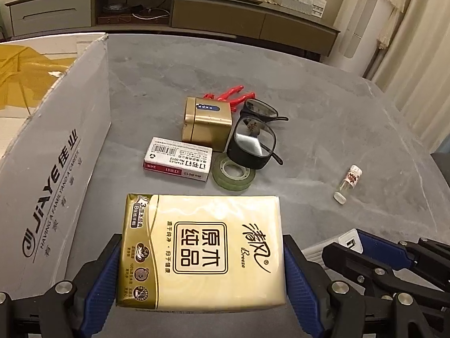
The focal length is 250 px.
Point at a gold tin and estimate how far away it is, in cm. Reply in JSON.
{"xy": [207, 122], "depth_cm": 25.3}
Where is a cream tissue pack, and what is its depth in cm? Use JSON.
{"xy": [202, 250], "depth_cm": 9.8}
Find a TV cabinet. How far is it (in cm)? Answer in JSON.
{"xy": [161, 9], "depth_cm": 137.5}
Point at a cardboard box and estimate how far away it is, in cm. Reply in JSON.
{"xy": [58, 158], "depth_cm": 15.1}
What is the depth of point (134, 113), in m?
0.311
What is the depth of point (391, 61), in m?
1.324
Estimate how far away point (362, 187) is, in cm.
29.7
